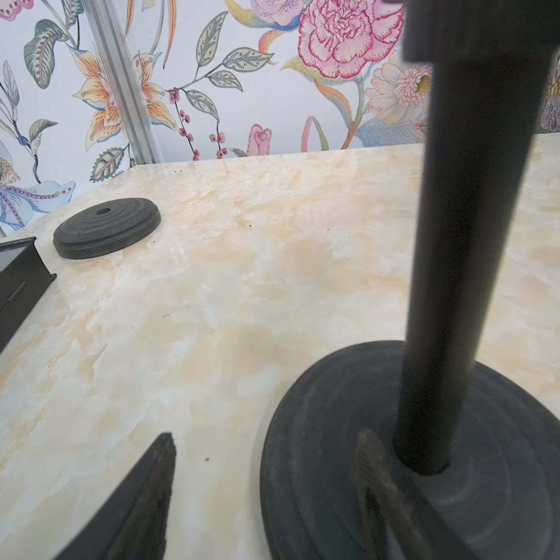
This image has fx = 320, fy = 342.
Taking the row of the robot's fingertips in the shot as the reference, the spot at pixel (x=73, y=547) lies below it.
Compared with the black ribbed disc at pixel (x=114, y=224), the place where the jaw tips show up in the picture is lower.
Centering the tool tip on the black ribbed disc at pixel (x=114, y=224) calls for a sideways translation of 0.154 m to the left.
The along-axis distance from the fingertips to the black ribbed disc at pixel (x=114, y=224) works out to 0.243 m.
